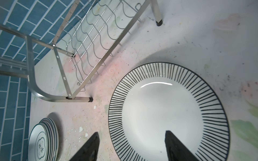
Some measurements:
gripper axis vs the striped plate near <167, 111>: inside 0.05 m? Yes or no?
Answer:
No.
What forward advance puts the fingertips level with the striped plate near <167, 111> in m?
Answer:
0.081
